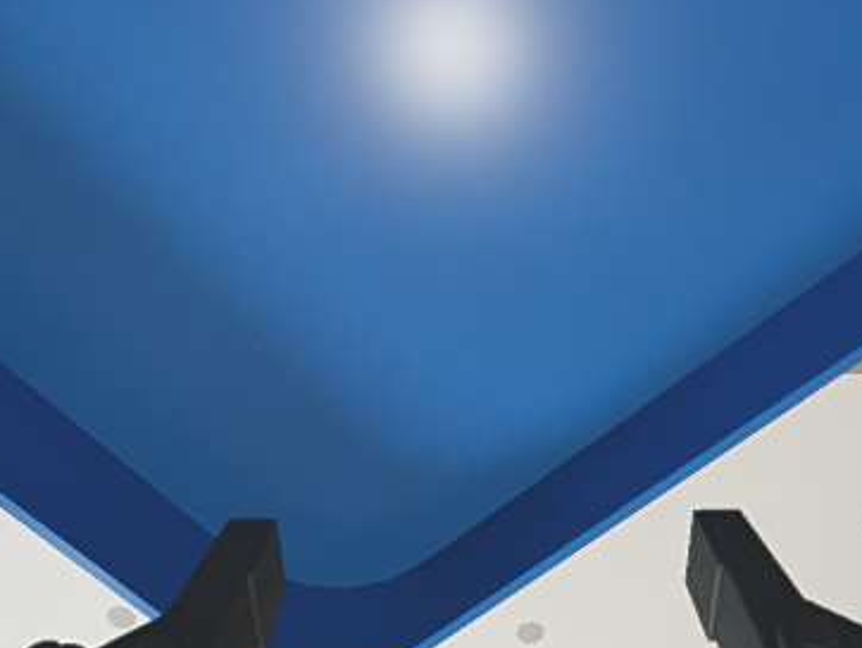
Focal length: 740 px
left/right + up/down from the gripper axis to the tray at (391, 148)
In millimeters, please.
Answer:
22 to the left and 59 up
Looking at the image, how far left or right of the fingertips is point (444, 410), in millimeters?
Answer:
11 to the left
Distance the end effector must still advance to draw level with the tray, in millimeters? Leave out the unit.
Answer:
80
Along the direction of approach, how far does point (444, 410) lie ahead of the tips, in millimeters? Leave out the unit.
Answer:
80
